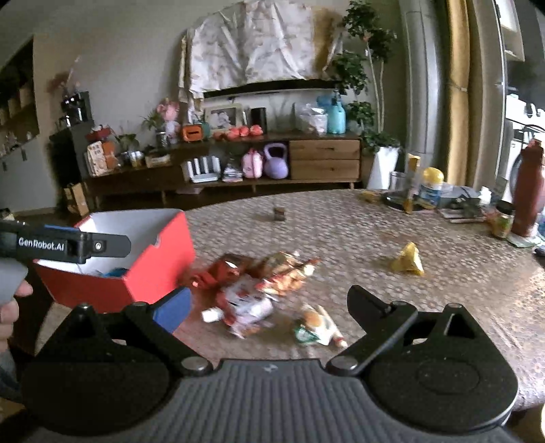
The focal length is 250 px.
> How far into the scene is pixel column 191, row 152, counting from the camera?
It's 1.97 meters away.
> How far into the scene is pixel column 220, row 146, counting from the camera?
It's 1.97 meters away.
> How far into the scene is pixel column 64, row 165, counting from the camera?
It's 2.00 meters away.
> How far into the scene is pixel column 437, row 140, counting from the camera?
It's 1.46 meters away.
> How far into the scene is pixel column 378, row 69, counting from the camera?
It's 1.49 meters away.
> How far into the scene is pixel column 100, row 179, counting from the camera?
It's 2.04 meters away.
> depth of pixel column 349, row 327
The camera is 0.34 meters from pixel column 349, row 327.
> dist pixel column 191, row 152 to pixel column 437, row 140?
~1.91 meters
